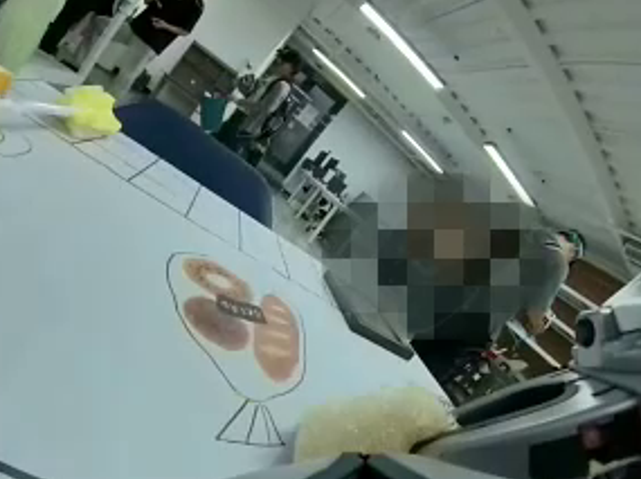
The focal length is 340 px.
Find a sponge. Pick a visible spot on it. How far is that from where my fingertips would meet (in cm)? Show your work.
Where the fingertips would meet: at (385, 443), depth ≈ 11.0 cm
Sponge: at (358, 423), depth ≈ 16.2 cm
Ahead = object depth - fingertip depth = 16.2 - 11.0 = 5.2 cm
Right of the fingertips ≈ -1.0 cm
Down from the fingertips ≈ 1.5 cm
Total distance = √(ahead² + right² + down²) = √(5.2² + (-1.0)² + 1.5²) = 5.5 cm
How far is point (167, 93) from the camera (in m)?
3.740
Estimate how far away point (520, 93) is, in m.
2.961
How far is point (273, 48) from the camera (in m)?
3.838
